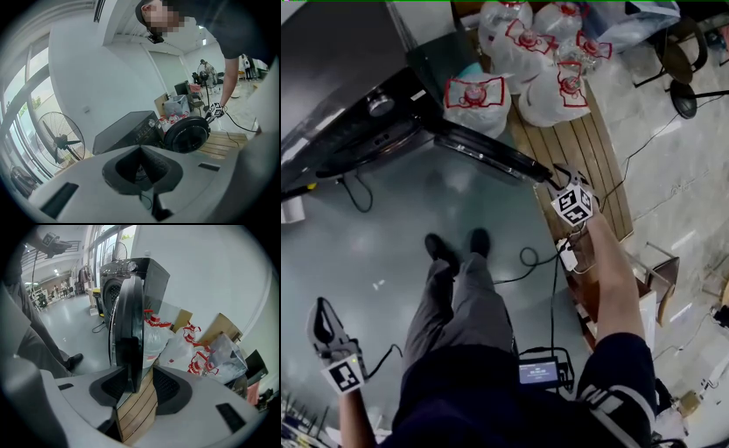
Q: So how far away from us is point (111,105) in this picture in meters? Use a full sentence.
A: The z-distance from the camera to point (111,105) is 1.13 metres.
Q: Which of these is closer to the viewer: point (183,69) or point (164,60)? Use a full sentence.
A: Between point (183,69) and point (164,60), the one more in the foreground is point (164,60).
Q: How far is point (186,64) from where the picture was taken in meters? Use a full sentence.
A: The camera depth at point (186,64) is 3.22 metres.
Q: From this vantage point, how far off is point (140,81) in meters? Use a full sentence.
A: The camera sees point (140,81) at a depth of 1.44 metres.
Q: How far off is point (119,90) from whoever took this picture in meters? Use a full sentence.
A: The distance from the camera to point (119,90) is 1.20 metres.
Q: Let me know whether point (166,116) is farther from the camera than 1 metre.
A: yes
